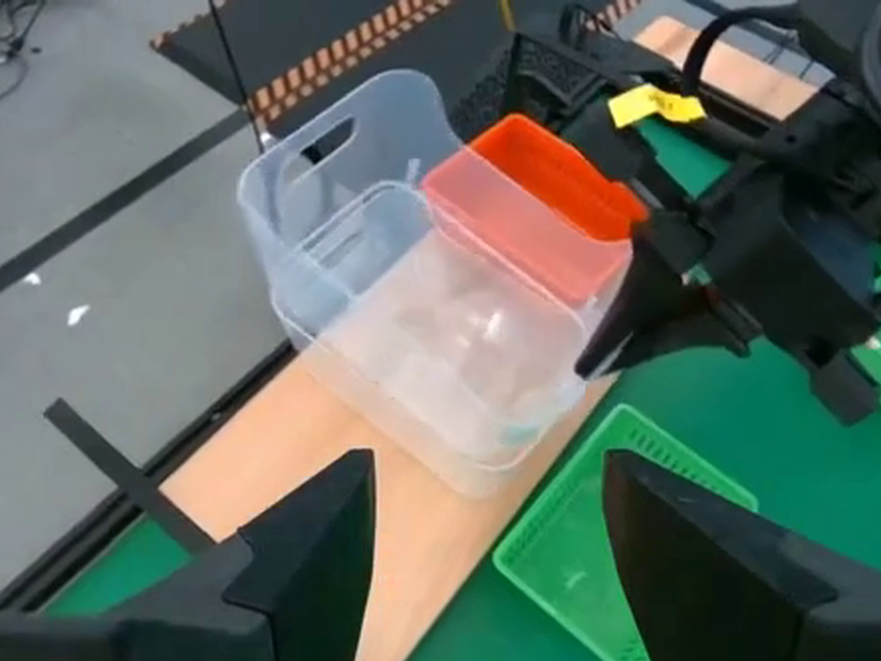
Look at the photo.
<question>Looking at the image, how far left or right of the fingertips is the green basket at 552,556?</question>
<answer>Right by 7.5 cm</answer>
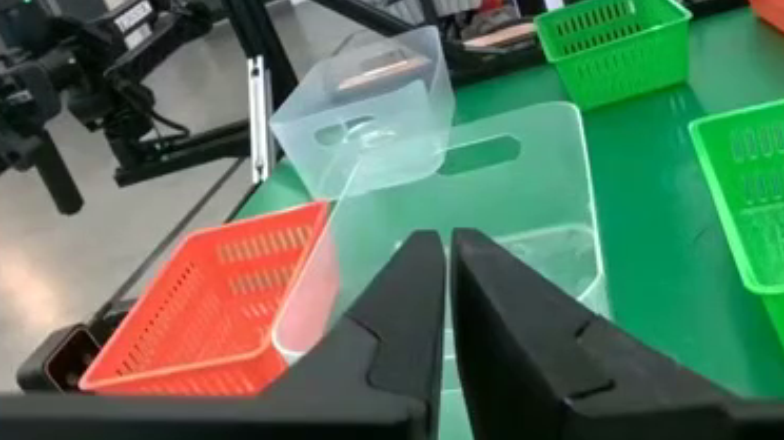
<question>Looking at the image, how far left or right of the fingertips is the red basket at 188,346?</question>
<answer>Left by 13.4 cm</answer>
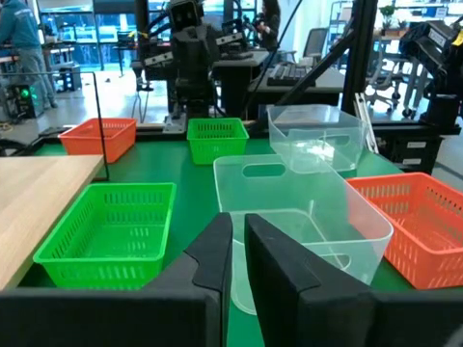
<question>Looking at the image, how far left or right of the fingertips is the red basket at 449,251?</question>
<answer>Right by 20.2 cm</answer>
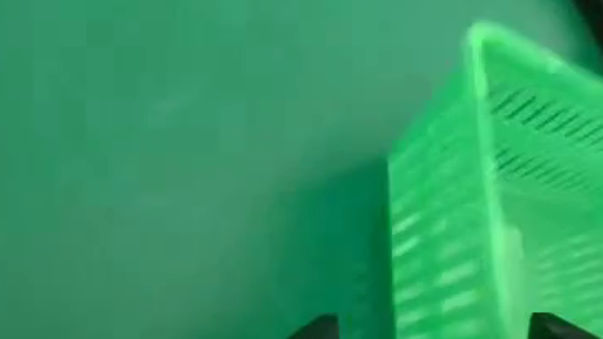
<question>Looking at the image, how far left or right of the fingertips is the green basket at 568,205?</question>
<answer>Right by 6.8 cm</answer>
